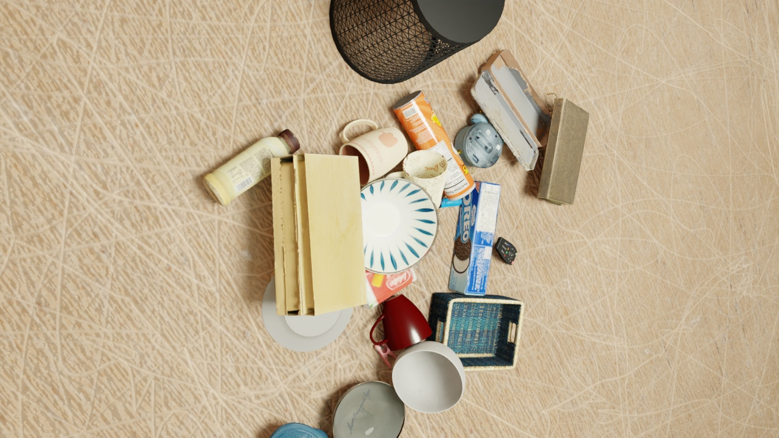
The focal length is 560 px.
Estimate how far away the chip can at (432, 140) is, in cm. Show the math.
Edge pixels: (405, 96), (464, 197)
Physical span across the view ~ 22.0 cm
Span in pixels = sqrt((464 - 405)**2 + (197 - 96)**2) = 117 px
Distance from the camera = focal length * physical span / span in pixels = 560 * 22.0 / 117 = 105.3 cm
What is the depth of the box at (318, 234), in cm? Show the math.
Edge pixels: (312, 153), (320, 314)
Physical span across the view ~ 25.9 cm
Span in pixels = sqrt((320 - 312)**2 + (314 - 153)**2) = 161 px
Distance from the camera = focal length * physical span / span in pixels = 560 * 25.9 / 161 = 90.1 cm
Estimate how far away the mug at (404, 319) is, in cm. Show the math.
Edge pixels: (370, 338), (422, 314)
Physical span across the view ~ 10.8 cm
Span in pixels = sqrt((422 - 370)**2 + (338 - 314)**2) = 57 px
Distance from the camera = focal length * physical span / span in pixels = 560 * 10.8 / 57 = 106.1 cm
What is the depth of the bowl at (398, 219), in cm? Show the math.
Edge pixels: (398, 178), (398, 272)
Physical span across the view ~ 17.1 cm
Span in pixels = 272 - 178 = 94 px
Distance from the camera = focal length * physical span / span in pixels = 560 * 17.1 / 94 = 101.9 cm
